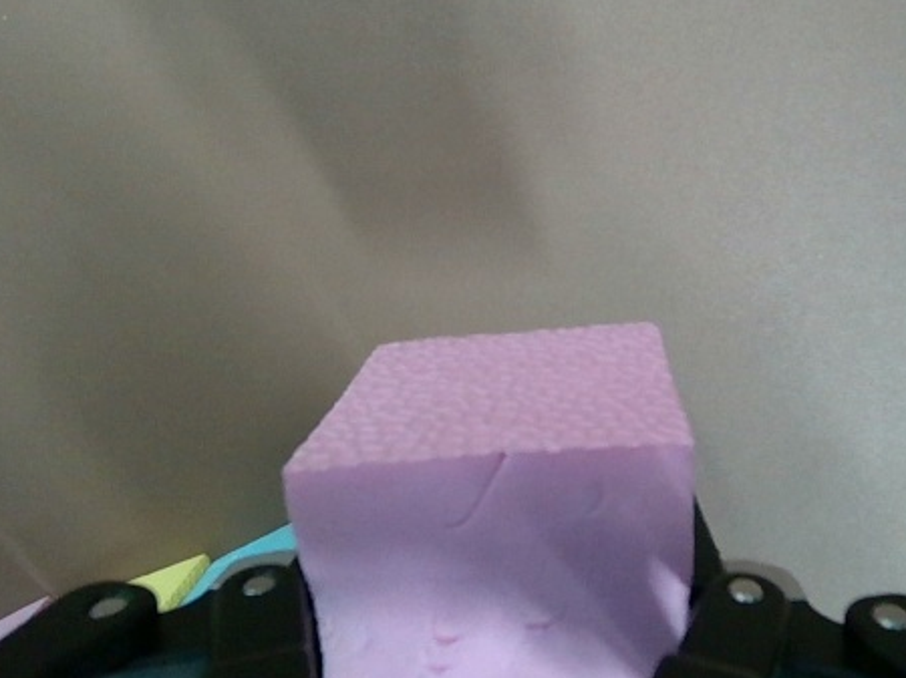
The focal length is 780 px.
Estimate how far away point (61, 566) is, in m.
0.36
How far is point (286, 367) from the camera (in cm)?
32.4
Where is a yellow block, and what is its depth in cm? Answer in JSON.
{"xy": [174, 580], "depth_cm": 34.5}
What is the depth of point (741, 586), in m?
0.12
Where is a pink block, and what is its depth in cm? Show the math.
Pixel: (492, 489)
Endpoints: (299, 545), (690, 517)
Size in the image = √((690 - 299)² + (545 - 517)²) = 392 px
Actual size ≈ 5.8 cm
Depth = focal length · actual size / size in the image = 780 · 5.8 / 392 = 11.5 cm
